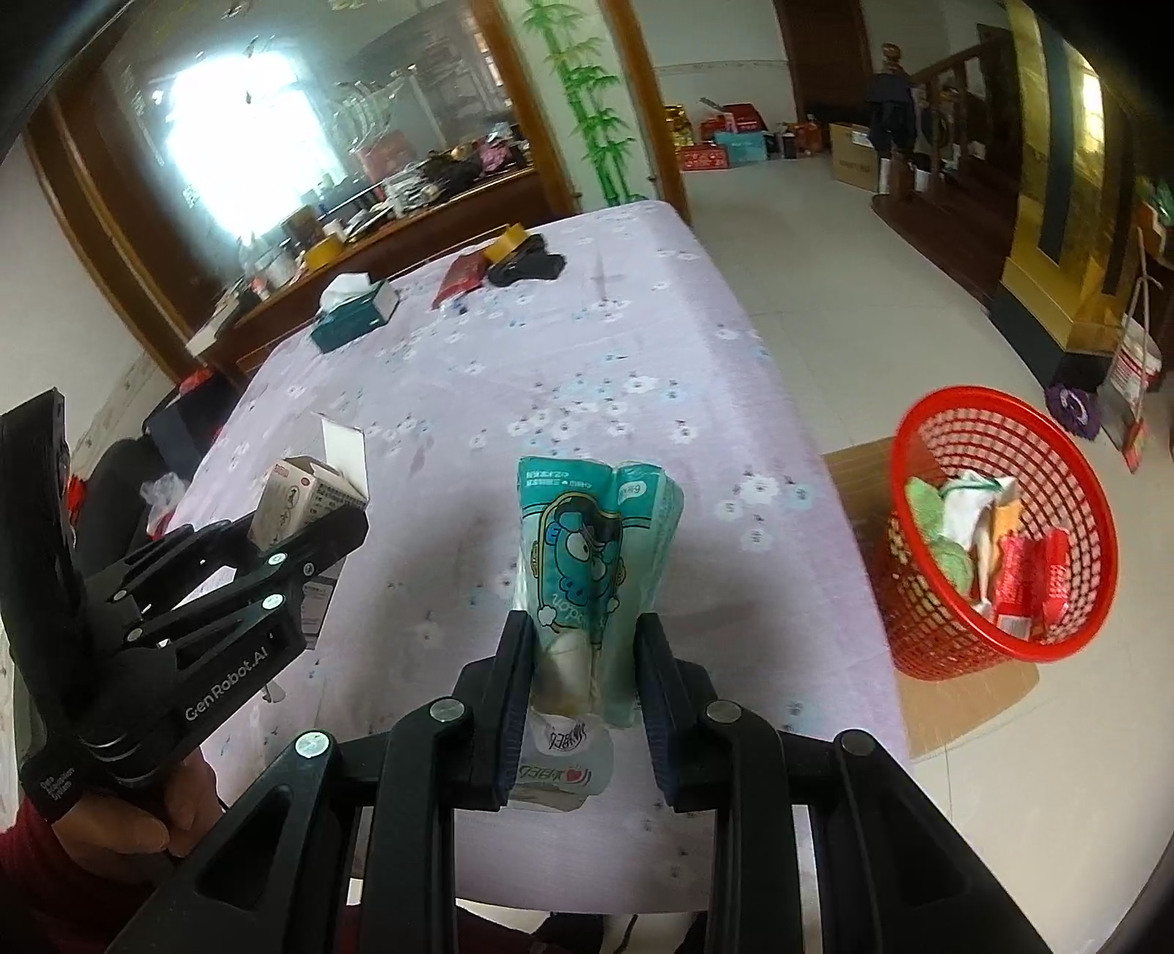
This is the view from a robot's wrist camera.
From the image, the width of the teal tissue packet at pixel 596,525 is estimated at 0.036m.
The length of the teal tissue packet at pixel 596,525 is about 0.067m.
